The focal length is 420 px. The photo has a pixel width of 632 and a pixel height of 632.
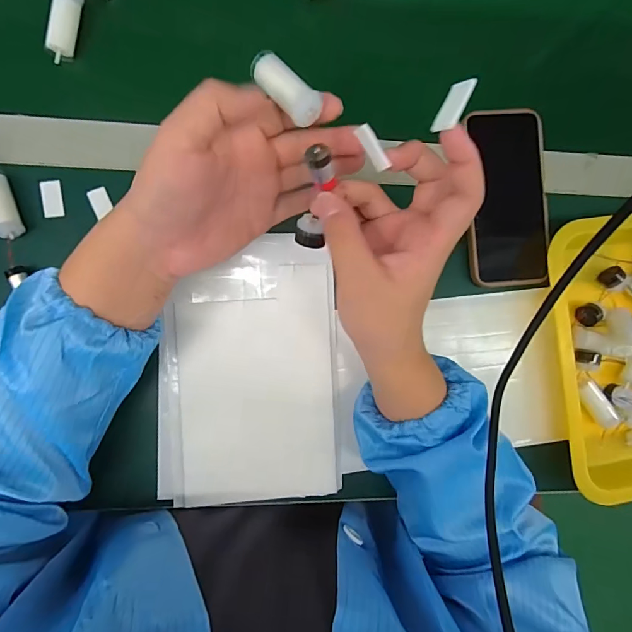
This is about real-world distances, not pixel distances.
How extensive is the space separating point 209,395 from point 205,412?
0.050 ft

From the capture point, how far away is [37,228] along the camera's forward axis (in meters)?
0.35

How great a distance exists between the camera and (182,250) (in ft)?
0.88

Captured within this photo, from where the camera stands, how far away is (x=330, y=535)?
33.9 centimetres

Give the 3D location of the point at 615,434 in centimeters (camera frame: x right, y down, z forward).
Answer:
(29.8, 11.7, 41.3)

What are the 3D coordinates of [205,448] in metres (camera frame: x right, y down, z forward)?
(-0.098, 0.118, 0.370)

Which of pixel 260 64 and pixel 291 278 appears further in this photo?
pixel 291 278

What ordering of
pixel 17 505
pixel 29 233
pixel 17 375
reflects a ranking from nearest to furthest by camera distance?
pixel 17 375, pixel 17 505, pixel 29 233

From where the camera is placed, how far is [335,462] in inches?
14.88

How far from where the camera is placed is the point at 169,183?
234 millimetres

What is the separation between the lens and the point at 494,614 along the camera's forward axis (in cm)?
27.9

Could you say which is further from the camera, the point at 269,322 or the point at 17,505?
the point at 269,322

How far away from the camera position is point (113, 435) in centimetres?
35.5

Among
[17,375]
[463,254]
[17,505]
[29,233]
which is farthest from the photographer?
[463,254]

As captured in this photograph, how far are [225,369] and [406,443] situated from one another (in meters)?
0.17

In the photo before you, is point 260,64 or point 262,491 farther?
point 262,491

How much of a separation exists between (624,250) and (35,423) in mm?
525

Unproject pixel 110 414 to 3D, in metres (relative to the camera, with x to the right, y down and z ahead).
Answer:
(-0.153, 0.073, 0.309)

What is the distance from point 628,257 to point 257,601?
448 mm

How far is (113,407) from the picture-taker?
0.31 meters

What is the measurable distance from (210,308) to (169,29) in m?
0.29

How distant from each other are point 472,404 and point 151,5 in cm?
46.5

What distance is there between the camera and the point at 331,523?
357 millimetres
